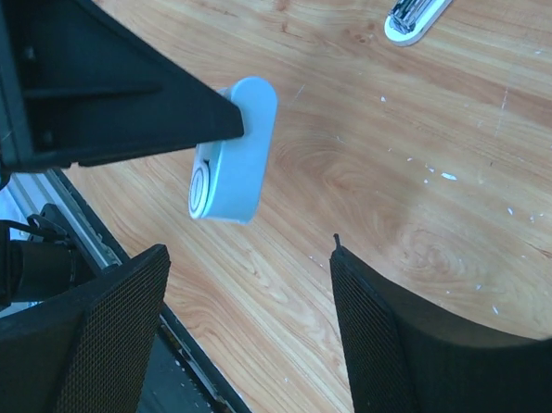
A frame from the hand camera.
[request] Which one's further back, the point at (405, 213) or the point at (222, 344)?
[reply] the point at (222, 344)
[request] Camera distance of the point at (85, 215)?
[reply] 0.448 m
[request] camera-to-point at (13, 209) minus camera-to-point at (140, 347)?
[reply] 0.431 m
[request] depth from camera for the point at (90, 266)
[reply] 0.412 m
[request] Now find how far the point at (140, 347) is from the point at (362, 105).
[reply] 0.223 m
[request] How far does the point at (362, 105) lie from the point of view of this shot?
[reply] 0.281 m
